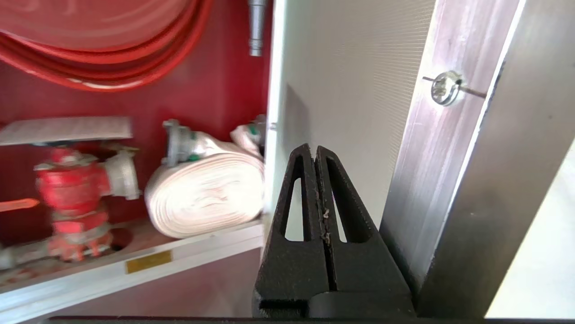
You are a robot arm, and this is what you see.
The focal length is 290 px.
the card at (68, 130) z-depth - 508 mm
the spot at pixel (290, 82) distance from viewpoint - 611 mm
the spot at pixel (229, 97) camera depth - 746 mm
